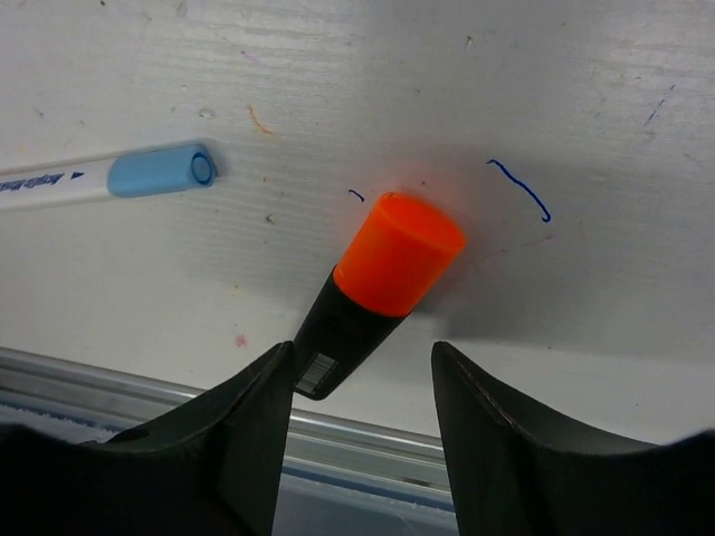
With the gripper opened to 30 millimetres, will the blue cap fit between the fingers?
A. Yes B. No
A
